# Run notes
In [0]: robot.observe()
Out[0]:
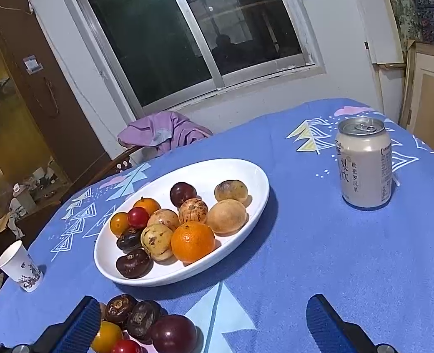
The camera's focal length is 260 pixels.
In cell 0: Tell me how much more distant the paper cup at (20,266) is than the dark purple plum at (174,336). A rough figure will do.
0.17 m.
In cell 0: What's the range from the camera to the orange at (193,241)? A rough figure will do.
0.25 m.
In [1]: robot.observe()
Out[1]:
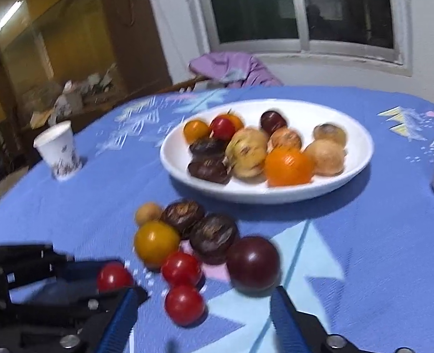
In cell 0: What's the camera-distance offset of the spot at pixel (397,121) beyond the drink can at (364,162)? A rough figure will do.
1.02 m.
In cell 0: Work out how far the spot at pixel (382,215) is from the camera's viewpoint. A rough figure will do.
0.24 m.
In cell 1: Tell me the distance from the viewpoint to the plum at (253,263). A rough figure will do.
0.16 m.
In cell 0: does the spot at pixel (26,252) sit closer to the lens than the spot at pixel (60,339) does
No.
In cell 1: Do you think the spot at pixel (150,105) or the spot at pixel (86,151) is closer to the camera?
The spot at pixel (86,151).
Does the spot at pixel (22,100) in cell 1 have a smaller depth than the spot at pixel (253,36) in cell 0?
No.
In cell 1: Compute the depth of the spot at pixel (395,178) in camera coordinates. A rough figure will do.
0.25 m.
